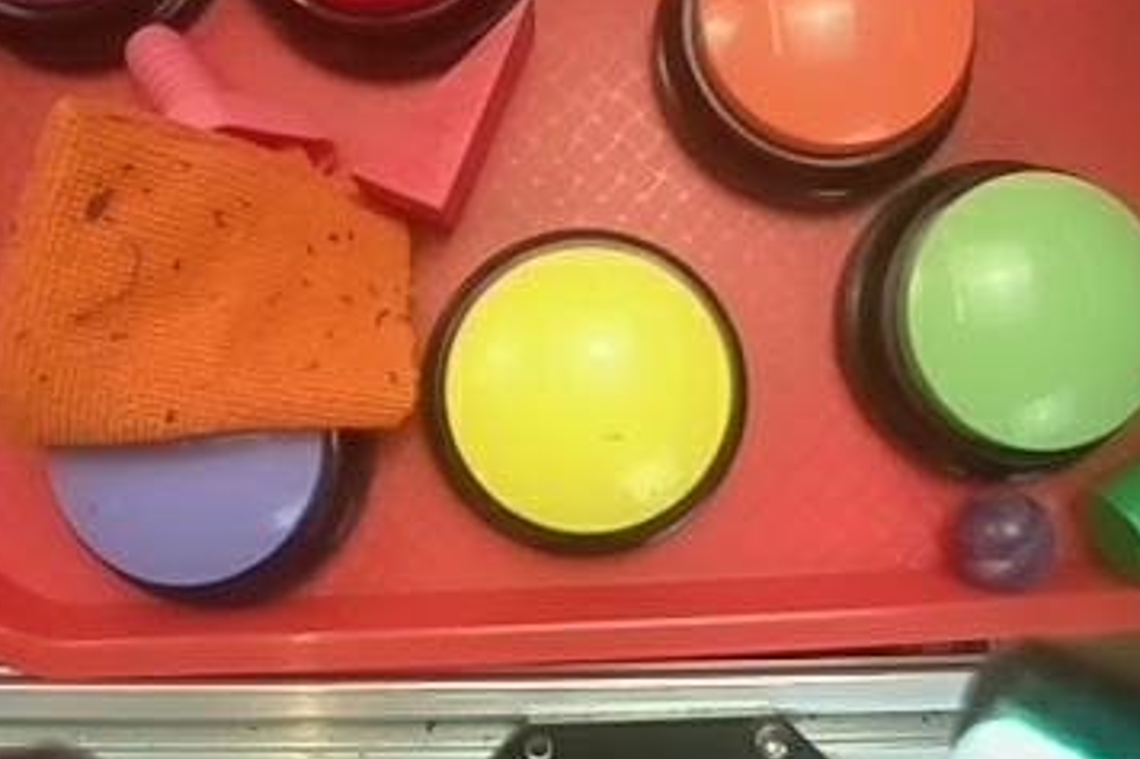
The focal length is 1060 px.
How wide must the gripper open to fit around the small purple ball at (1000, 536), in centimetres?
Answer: 2.8 centimetres
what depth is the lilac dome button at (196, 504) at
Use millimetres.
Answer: 278 millimetres
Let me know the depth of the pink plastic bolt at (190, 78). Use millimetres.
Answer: 297 millimetres
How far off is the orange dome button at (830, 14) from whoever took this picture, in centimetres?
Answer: 27.3 centimetres
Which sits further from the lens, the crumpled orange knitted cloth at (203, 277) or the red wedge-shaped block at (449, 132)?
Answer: the red wedge-shaped block
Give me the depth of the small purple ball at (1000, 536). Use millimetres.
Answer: 288 millimetres
